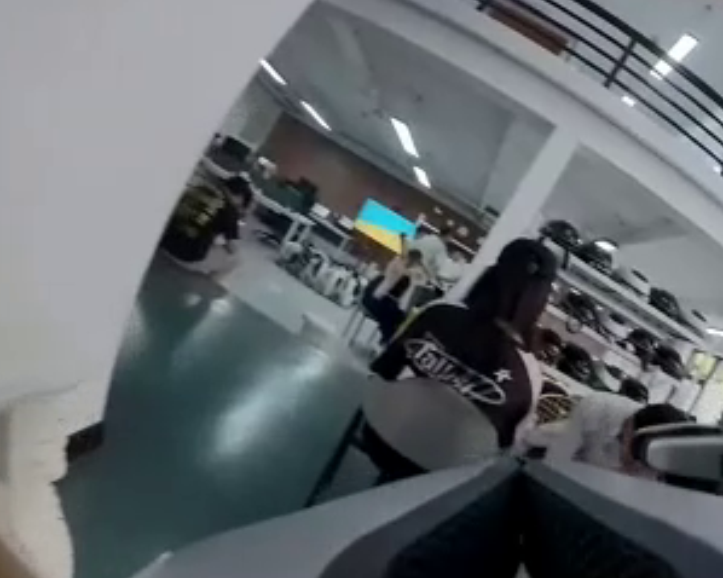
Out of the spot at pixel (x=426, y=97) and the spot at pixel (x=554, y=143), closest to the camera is the spot at pixel (x=554, y=143).
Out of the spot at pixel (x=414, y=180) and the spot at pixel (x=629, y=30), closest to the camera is the spot at pixel (x=629, y=30).
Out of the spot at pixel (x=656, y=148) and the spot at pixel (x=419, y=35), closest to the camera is the spot at pixel (x=656, y=148).
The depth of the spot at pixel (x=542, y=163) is 7.7 ft.
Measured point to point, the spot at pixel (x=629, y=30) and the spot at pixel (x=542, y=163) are 5.5 ft apart.
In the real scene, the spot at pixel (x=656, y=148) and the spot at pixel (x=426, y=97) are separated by 8.9 ft, point to point.
